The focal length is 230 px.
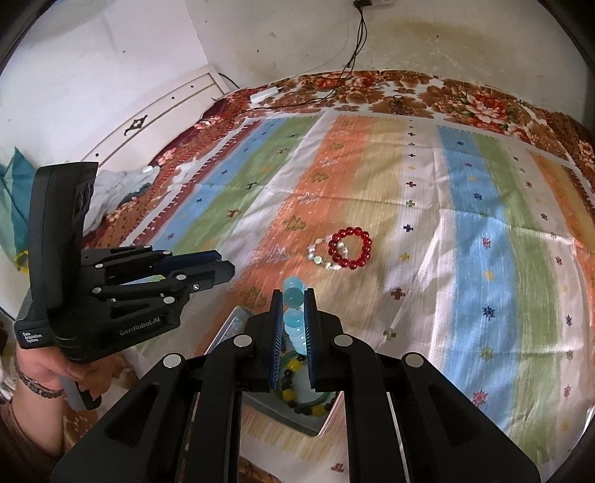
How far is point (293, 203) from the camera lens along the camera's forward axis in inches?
16.96

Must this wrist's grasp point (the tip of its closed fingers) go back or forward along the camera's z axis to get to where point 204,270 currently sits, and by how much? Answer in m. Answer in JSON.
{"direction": "forward", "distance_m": 0.029}

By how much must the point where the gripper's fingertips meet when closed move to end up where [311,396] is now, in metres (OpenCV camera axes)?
(0.016, 0.133, 0.084)

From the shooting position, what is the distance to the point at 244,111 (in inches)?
35.27

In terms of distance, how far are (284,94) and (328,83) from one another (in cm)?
20.7

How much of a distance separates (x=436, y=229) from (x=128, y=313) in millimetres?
385

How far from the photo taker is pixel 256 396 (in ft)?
0.74

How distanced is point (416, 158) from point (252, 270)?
41.7 cm

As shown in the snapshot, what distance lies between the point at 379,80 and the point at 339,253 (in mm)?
848

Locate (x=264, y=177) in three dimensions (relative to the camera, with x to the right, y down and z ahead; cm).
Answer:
(-7.5, -15.3, 51.0)

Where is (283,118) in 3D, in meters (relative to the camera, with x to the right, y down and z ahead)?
(-0.046, -0.454, 0.739)

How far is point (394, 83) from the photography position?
2.281ft

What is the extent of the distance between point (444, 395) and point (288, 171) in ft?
1.69

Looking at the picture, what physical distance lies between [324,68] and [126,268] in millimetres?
1128

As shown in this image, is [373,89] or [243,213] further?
[373,89]

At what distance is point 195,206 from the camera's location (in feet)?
1.67

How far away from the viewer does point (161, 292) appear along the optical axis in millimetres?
120

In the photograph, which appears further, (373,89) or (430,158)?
(373,89)

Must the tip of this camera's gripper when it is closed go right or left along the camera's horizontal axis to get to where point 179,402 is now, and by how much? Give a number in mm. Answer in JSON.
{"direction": "left", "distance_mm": 36}

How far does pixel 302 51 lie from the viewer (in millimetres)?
804

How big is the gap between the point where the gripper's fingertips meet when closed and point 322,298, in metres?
0.17

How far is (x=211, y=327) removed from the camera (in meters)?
0.30

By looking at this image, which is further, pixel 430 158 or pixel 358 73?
pixel 358 73

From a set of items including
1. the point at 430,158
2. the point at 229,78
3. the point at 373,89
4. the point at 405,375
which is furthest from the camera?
the point at 229,78

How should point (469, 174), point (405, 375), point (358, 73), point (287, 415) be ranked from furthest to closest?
point (358, 73)
point (469, 174)
point (287, 415)
point (405, 375)

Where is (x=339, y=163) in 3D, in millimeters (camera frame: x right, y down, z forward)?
(97, -180, 485)

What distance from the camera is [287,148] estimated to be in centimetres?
58.0
